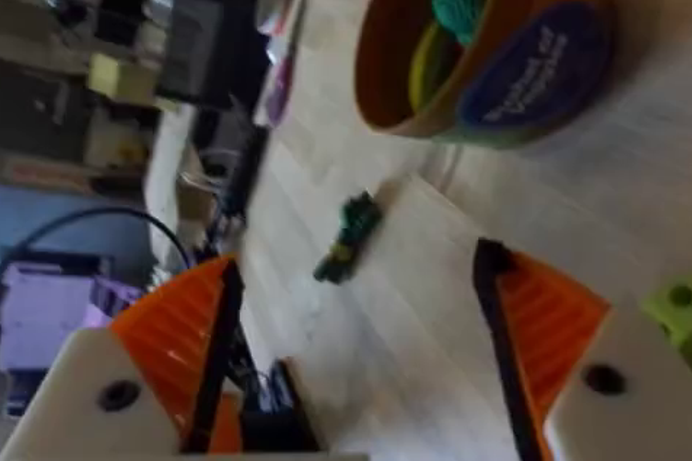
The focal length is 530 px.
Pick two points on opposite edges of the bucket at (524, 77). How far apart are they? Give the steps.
True span: about 15.5 cm
Opposite edges: (355, 71), (605, 71)
Apparent span = 605 - 355 = 250 px
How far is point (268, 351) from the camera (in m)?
0.663
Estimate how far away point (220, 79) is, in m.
1.145
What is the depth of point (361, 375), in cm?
47.0
